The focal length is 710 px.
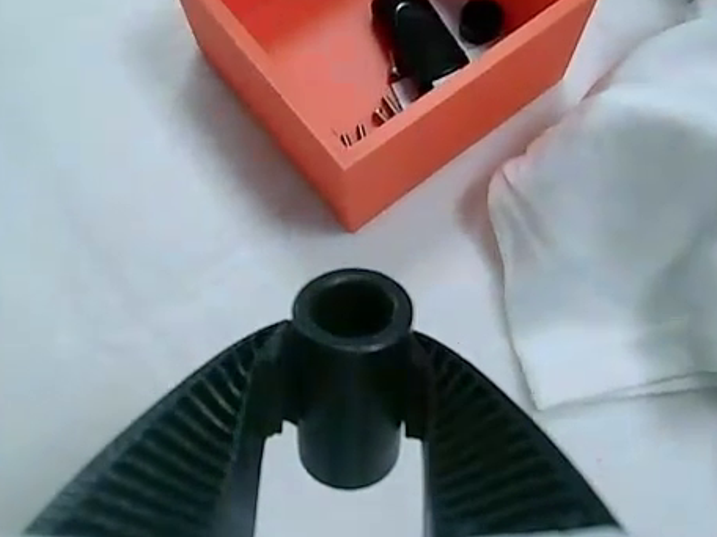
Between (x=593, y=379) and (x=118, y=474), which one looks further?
(x=593, y=379)

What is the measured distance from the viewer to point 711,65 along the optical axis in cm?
20.1

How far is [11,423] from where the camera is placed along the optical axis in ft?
0.750

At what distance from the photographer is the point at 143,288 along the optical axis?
240 millimetres

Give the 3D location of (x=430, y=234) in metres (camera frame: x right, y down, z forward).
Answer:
(0.024, -0.011, 0.240)

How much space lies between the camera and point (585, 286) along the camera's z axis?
0.222m

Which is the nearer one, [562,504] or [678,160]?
[562,504]

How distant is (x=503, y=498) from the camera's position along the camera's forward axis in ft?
0.296

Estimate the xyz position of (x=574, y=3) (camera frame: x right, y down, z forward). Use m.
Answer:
(0.064, -0.079, 0.208)

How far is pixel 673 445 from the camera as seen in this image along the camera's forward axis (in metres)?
0.215

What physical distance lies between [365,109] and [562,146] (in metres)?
0.075

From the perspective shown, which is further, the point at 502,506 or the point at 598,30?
the point at 598,30

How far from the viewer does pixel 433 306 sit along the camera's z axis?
232mm

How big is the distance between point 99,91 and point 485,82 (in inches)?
5.69

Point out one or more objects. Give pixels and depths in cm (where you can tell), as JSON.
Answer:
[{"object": "orange bin", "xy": [381, 24], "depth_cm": 25.9}, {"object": "upright black sleeve", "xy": [352, 322]}, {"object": "white cloth", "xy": [687, 214], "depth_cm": 20.3}]

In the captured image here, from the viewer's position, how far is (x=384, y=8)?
0.255 m

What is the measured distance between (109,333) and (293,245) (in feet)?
0.218

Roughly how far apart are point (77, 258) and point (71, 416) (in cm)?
5.3
